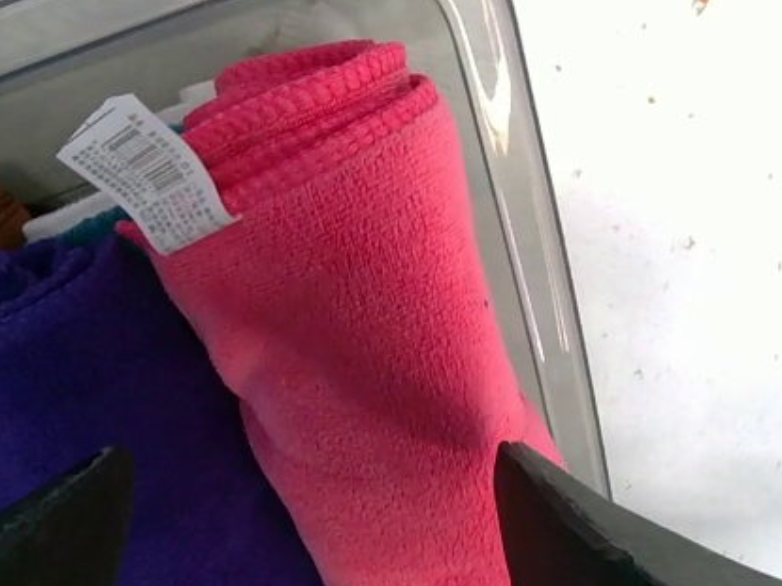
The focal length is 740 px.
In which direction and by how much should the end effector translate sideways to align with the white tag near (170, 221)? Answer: 1.2 in to the left.
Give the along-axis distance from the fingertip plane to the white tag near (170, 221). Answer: Roughly 1.5 in.
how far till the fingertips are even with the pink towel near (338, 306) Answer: Roughly 1.2 in.
